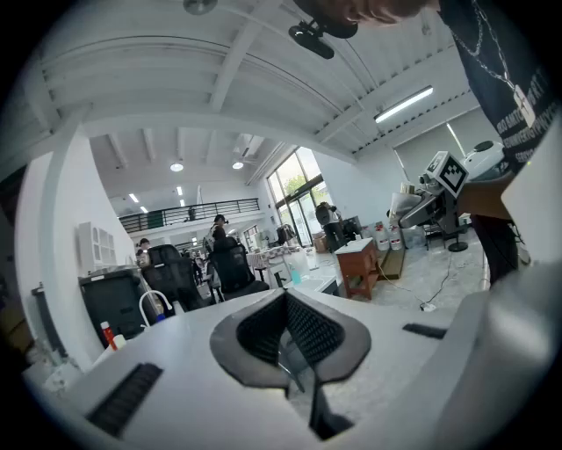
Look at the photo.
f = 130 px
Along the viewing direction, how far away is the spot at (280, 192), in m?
6.957 m
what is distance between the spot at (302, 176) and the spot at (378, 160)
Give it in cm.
323.1 cm
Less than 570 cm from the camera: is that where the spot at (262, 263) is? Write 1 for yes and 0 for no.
1
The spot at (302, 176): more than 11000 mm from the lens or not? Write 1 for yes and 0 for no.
0
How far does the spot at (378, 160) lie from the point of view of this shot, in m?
3.039 m
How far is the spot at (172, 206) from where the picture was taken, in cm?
594.8 cm
